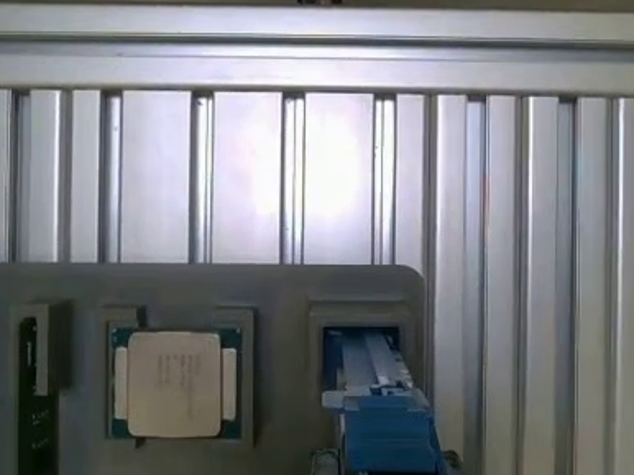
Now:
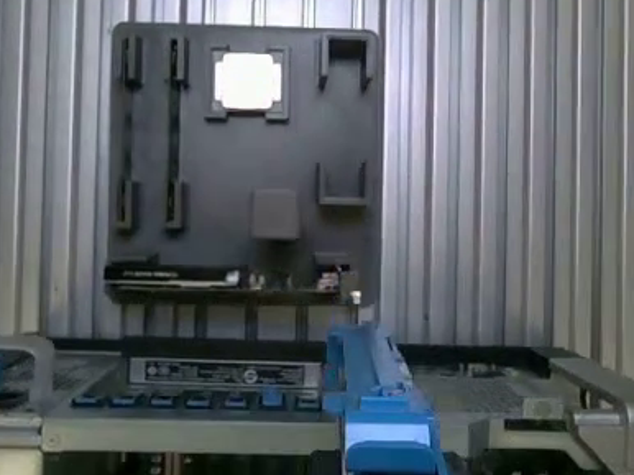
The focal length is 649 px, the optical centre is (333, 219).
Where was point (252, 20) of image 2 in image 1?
[188, 250]
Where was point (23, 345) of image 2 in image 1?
out of view
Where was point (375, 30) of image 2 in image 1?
[415, 261]
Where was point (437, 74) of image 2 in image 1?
[532, 338]
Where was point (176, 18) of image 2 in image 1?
[52, 249]
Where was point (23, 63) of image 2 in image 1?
out of view
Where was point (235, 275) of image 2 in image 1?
out of view
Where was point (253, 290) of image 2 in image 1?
out of view
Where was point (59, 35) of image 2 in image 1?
out of view
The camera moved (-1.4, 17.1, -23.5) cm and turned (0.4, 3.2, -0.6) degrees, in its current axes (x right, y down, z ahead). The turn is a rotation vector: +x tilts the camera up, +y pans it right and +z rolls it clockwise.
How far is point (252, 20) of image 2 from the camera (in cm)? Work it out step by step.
Match in image 1: (188, 250)
Lens distortion: small
With the camera's turn undone = (188, 250) rotated by (-0.4, -3.2, 0.6) degrees = (149, 253)
Shift in y = 253 - 20 = 233 px
Pixels from centre = 253 - 219 = 34 px
Depth = (focal length * move down - pixels from centre * move ahead) / shift = (649 * 17.1 - 34 * (-23.5)) / 233 = (11097.9 - (-799)) / 233 = 11896.9 / 233 = 51.1 cm
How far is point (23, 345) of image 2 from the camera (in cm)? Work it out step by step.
Match in image 1: out of view, so can't triangulate
Depth by eye: about 35.6 cm
